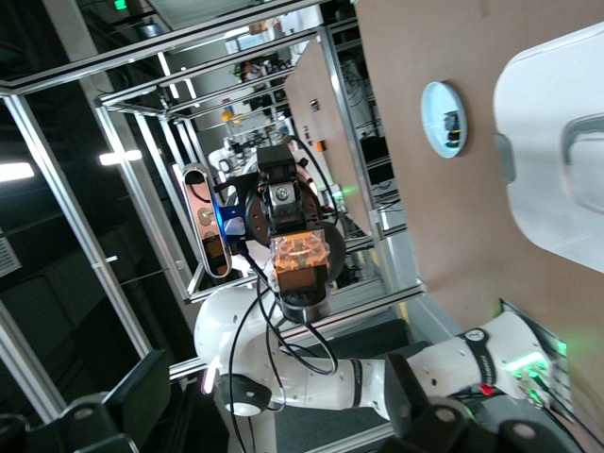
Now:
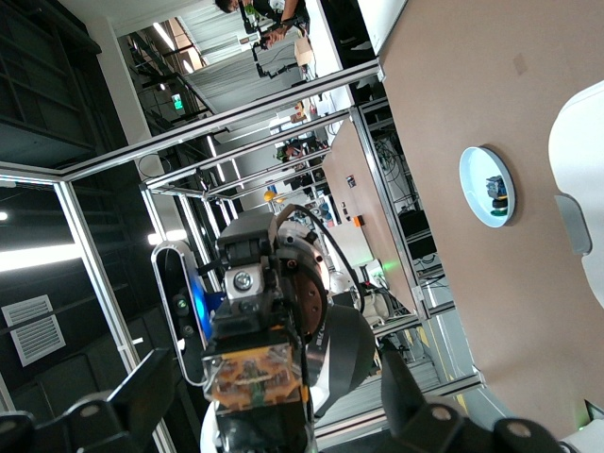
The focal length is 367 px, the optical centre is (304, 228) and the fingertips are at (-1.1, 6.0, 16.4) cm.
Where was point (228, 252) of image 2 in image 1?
[266, 173]
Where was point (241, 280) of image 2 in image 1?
[280, 193]
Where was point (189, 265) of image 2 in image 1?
[210, 184]
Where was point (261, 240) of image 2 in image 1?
[290, 165]
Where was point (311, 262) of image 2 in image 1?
[306, 183]
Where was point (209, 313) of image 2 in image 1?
[225, 222]
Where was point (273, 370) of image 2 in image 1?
[313, 245]
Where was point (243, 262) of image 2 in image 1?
[279, 181]
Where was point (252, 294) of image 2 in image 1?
[289, 202]
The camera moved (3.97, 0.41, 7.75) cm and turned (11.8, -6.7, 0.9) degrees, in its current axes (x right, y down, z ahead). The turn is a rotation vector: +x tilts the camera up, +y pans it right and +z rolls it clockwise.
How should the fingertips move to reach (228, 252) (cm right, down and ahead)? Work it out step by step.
Same point in image 1: (266, 173)
Lens distortion: small
Corrected for the turn = (266, 173) rotated by (-11.8, 6.7, -0.9) degrees = (309, 249)
Parallax in x = 309 − 228 = 81 px
Pixels from centre = 309 − 304 = 5 px
Depth = (focal length × move right − pixels from centre × move ahead) ÷ parallax = (367 × 3.97 − 5 × 7.75) ÷ 81 = (1456.99 − 38.75) ÷ 81 = 1418.24 ÷ 81 = 17.5 cm
Right of the camera = (x − centre x) × depth ÷ focal length = (228 − 304) × 17.5 ÷ 367 = -3.6 cm
Down from the camera = (y − centre y) × depth ÷ focal length = (252 − 228) × 17.5 ÷ 367 = 1.1 cm
Offset = (right, down, depth) − fingertips = (-3.6, 1.1, 17.5) − (-1.1, 6.0, 16.4) = (-2.5, -4.9, 1.1) cm
Would the fingertips close on that exact spot? no
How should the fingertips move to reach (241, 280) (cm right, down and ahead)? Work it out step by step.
Same point in image 1: (280, 193)
Lens distortion: small
Corrected for the turn = (280, 193) rotated by (-11.8, 6.7, -0.9) degrees = (323, 269)
Parallax in x = 323 − 241 = 82 px
Pixels from centre = 323 − 304 = 19 px
Depth = (focal length × move right − pixels from centre × move ahead) ÷ parallax = (367 × 3.97 − 19 × 7.75) ÷ 82 = (1456.99 − 147.25) ÷ 82 = 1309.74 ÷ 82 = 16.0 cm
Right of the camera = (x − centre x) × depth ÷ focal length = (241 − 304) × 16.0 ÷ 367 = -2.7 cm
Down from the camera = (y − centre y) × depth ÷ focal length = (280 − 228) × 16.0 ÷ 367 = 2.3 cm
Offset = (right, down, depth) − fingertips = (-2.7, 2.3, 16.0) − (-1.1, 6.0, 16.4) = (-1.6, -3.7, -0.4) cm
Would the fingertips close on that exact spot? no
